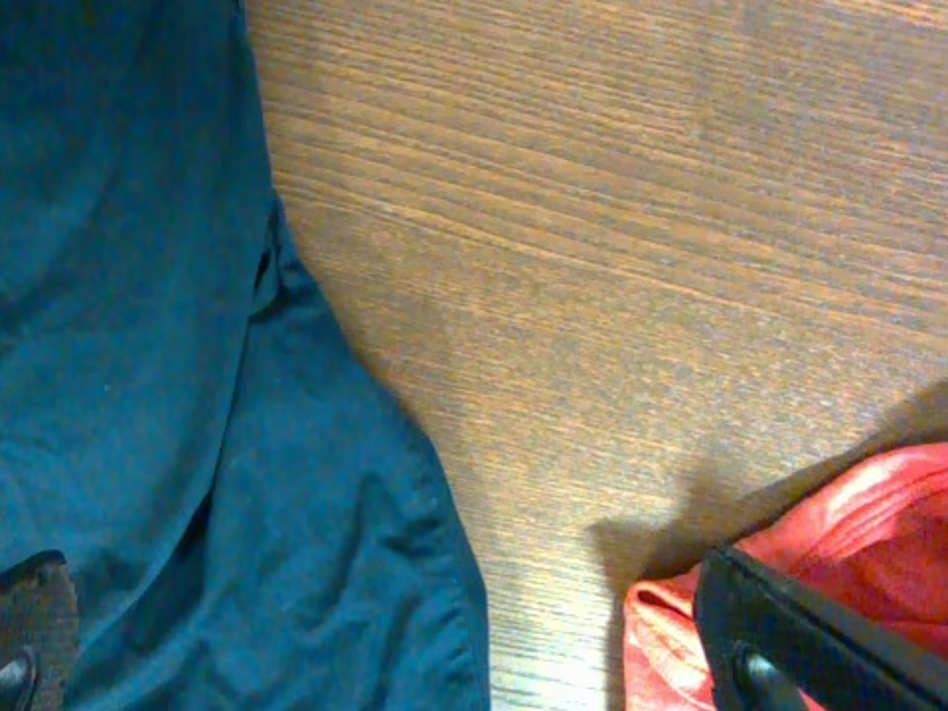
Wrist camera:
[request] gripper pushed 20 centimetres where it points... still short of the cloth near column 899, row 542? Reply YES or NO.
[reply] NO
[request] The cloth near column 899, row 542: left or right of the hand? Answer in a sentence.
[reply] Aligning the TCP with the cloth near column 899, row 542 requires a shift to the right.
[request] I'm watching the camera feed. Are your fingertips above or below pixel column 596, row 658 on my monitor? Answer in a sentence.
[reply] In the 2D image, the fingertips are above pixel column 596, row 658.
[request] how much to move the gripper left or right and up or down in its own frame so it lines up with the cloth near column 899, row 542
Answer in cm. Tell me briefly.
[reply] Go 17.3 centimetres to the right and 7.9 centimetres down.
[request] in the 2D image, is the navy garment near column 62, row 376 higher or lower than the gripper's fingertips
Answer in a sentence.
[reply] The navy garment near column 62, row 376 is higher in the 2D image.
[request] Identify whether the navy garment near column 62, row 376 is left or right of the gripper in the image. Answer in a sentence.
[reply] The lateral correction needed for the navy garment near column 62, row 376 is to the left.
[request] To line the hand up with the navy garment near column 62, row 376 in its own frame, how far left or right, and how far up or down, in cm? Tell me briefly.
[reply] Go 10.6 centimetres to the left and 2.5 centimetres down.
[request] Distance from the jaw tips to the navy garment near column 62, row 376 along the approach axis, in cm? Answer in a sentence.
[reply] The fingertips would draw even with the navy garment near column 62, row 376 after a forward move of 11.2 centimetres.
